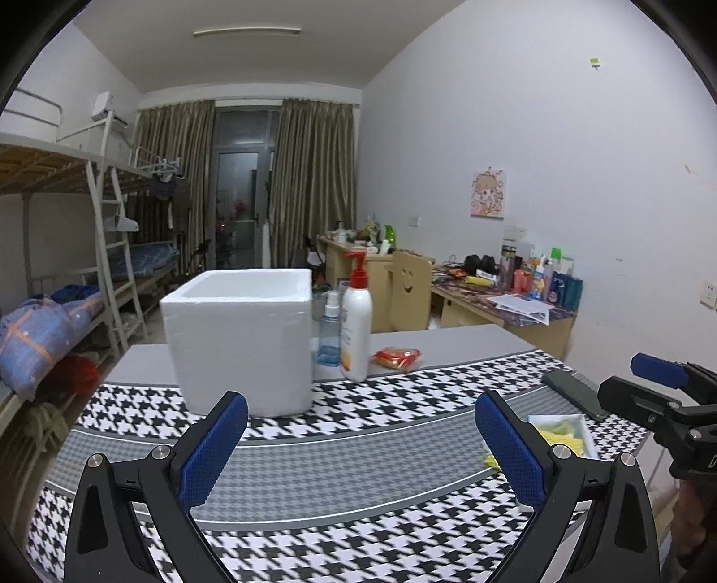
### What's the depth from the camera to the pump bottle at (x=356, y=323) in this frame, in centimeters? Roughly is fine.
About 40 cm

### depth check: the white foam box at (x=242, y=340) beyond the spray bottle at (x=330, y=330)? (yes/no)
No

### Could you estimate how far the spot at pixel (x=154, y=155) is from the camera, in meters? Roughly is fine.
About 2.33 m

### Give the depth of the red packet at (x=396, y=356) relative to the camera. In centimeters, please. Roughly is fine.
About 48 cm

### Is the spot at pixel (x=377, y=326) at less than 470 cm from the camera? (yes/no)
Yes

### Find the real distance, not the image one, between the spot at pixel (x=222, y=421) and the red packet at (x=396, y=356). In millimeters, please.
About 409 mm

